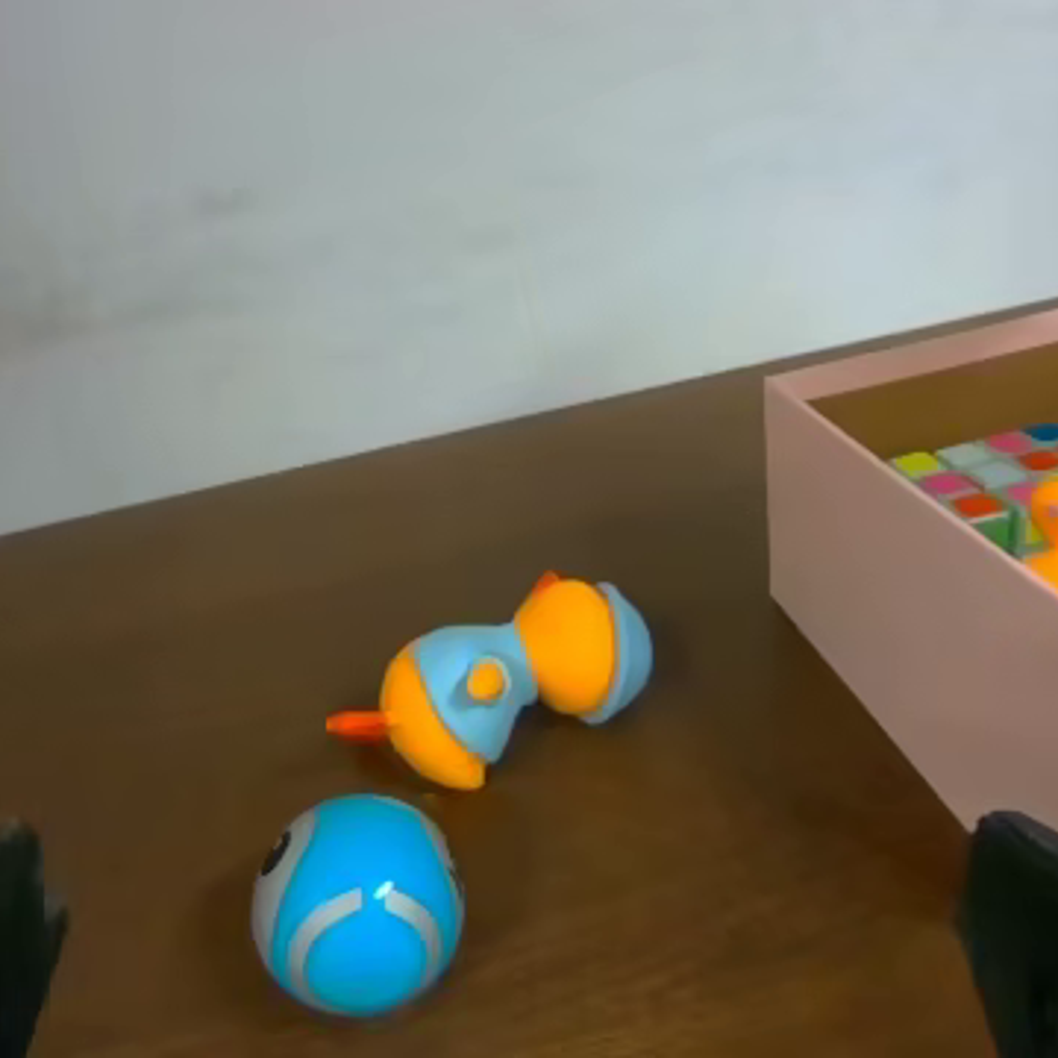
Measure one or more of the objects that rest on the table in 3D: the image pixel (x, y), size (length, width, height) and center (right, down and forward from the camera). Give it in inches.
blue ball: [360, 906], [2.0, 1.7, 2.3], [-1.7, 4.5, 10.4] in

